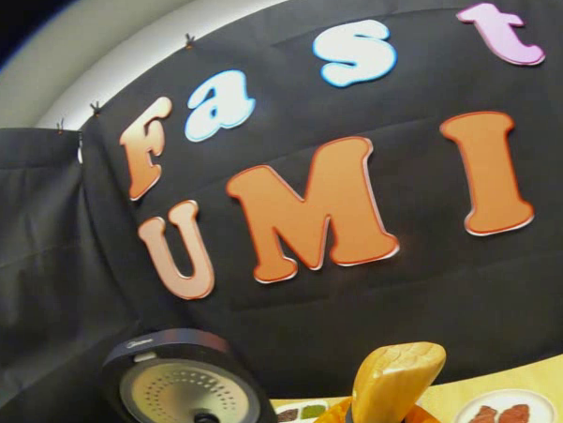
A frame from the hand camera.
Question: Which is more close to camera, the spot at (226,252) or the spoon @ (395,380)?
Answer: The closer one is the spoon @ (395,380).

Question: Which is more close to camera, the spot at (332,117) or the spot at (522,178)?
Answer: The closer one is the spot at (522,178).

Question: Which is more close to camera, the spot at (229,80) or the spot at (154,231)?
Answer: The closer one is the spot at (229,80).

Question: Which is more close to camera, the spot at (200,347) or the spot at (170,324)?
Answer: The closer one is the spot at (200,347).

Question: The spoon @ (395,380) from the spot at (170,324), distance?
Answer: I'd say 105.9 cm.

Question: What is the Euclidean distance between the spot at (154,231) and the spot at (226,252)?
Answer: About 31.0 cm.

